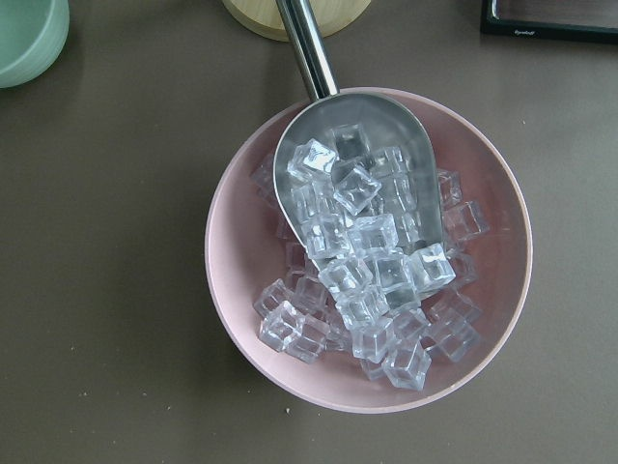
The distance between the lens and point [225, 65] is 392 millimeters.
Along the camera's viewing axis, point [151, 125] is 391 millimeters out.
The distance from the camera to point [160, 261] exceeds that to point [508, 237] by 92 millimeters.
The straight-line distance between point [160, 261] and point [5, 188] is 158 millimeters.
distance from point [259, 42] to point [552, 134] is roughly 261 millimeters
The real-world distance between point [508, 237] and point [225, 65] is approximately 272 millimeters.
The camera's distance to point [552, 134] comes out to 369 millimeters.
Point [5, 188] lies at roughly 395 millimeters from the camera.
